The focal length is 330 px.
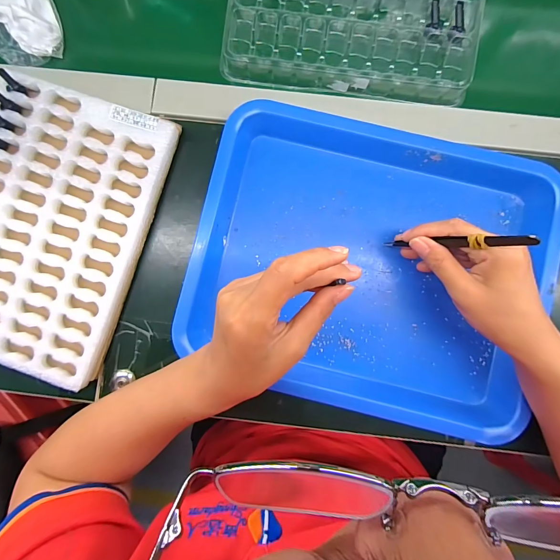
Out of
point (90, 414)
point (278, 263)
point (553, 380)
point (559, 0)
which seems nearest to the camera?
point (278, 263)

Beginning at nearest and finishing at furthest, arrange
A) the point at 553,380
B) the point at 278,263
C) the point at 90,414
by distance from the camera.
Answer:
the point at 278,263, the point at 553,380, the point at 90,414

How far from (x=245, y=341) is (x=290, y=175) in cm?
19.9

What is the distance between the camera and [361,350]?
0.337 metres

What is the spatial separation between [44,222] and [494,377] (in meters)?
0.465

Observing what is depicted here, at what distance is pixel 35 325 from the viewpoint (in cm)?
31.4

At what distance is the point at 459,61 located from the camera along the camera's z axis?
1.082ft

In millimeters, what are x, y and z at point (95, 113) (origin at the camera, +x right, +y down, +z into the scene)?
(-183, -166, 311)

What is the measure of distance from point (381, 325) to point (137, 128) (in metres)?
0.309

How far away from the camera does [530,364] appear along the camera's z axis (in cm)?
26.1

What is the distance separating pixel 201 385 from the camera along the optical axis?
246 millimetres

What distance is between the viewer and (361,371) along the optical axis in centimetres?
33.8

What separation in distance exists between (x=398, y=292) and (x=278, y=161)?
7.06 inches

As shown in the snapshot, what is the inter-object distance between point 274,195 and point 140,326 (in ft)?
0.627

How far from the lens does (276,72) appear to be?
12.87 inches

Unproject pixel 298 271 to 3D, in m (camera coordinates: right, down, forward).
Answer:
(0.011, -0.005, 0.190)

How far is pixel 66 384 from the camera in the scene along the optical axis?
0.315 m

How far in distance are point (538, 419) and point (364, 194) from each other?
255mm

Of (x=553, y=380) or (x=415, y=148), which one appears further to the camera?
(x=415, y=148)

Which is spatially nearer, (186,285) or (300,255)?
(300,255)

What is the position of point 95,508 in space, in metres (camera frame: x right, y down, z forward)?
(-0.152, 0.186, 0.283)

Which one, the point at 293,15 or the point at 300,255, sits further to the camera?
the point at 293,15

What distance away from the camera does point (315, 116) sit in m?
0.314
